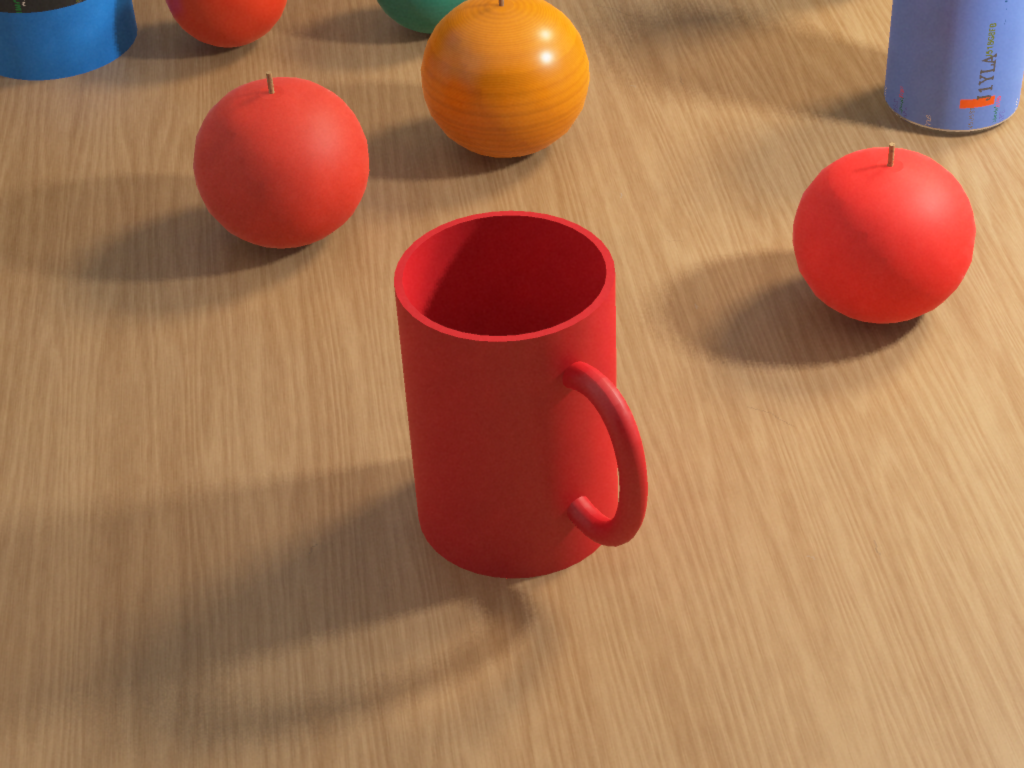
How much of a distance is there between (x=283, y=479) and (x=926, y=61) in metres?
0.378

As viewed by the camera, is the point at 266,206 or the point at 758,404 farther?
the point at 266,206

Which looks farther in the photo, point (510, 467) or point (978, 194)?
point (978, 194)

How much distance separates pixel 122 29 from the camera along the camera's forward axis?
1.012m

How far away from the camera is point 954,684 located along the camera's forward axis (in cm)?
64.8

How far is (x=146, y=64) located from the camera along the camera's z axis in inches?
39.69

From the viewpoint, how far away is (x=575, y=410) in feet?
2.150

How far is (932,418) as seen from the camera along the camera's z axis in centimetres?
75.7

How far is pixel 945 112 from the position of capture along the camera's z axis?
2.978 ft

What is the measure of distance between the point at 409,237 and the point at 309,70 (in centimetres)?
16.9

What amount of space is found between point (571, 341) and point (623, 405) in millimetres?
28

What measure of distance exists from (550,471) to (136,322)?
25.0 cm

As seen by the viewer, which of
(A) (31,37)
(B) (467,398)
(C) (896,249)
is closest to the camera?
(B) (467,398)

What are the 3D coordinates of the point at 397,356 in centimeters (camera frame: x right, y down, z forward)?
(-4.9, -1.2, 80.3)

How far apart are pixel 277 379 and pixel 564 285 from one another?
0.521 ft

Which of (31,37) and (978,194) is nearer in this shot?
(978,194)

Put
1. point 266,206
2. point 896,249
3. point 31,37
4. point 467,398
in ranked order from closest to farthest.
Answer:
point 467,398 < point 896,249 < point 266,206 < point 31,37

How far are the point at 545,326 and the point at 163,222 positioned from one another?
0.844ft

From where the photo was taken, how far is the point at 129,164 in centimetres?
93.1

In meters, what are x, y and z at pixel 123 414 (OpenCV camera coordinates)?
(-0.162, 0.013, 0.781)

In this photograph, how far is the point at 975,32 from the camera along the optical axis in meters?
0.879

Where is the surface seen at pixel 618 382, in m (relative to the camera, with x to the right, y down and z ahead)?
(0.044, -0.001, 0.783)

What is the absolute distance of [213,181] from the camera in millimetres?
831
